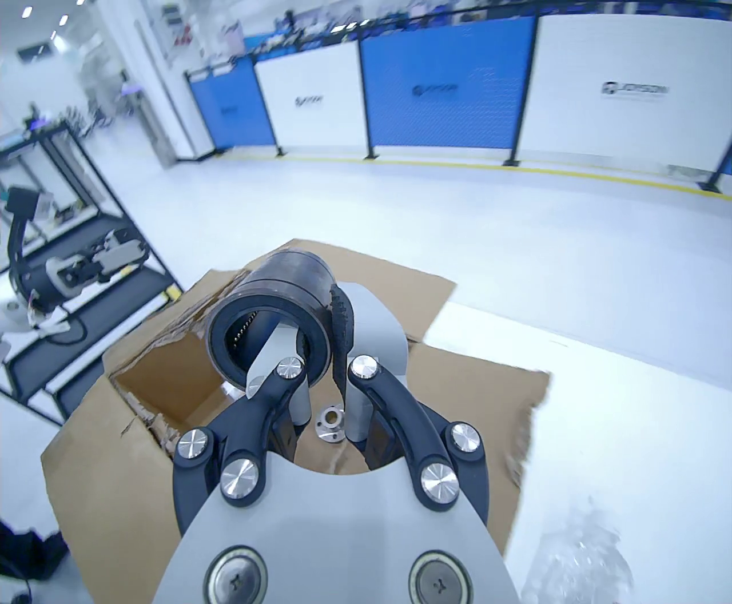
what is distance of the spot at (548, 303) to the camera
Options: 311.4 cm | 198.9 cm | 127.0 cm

127.0 cm

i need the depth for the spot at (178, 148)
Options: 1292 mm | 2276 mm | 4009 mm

4009 mm

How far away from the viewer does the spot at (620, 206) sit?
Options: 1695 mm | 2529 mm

1695 mm

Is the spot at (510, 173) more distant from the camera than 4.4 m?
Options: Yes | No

No

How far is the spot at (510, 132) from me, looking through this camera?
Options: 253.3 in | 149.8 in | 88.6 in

88.6 in

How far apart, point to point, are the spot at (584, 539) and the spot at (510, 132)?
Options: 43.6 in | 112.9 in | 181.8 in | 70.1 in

112.9 in

